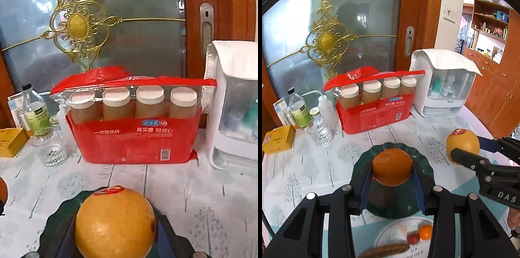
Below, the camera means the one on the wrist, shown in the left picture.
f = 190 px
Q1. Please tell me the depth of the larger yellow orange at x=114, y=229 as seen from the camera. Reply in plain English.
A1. The camera depth at the larger yellow orange at x=114, y=229 is 8.8 cm.

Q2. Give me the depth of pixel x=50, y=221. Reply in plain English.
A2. The camera is separated from pixel x=50, y=221 by 32.9 cm.

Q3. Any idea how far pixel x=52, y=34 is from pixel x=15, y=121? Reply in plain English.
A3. Pixel x=52, y=34 and pixel x=15, y=121 are 34.7 cm apart.

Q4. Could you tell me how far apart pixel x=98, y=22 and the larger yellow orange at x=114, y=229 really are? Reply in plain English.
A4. The vector from pixel x=98, y=22 to the larger yellow orange at x=114, y=229 has a length of 54.0 cm.

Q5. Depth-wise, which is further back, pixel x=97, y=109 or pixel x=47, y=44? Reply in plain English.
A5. Checking pixel x=97, y=109 against pixel x=47, y=44, the farther from the camera turns out to be pixel x=47, y=44.

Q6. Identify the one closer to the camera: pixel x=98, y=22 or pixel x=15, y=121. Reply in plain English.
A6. When pixel x=98, y=22 and pixel x=15, y=121 are compared by distance to the camera, the closer is pixel x=98, y=22.

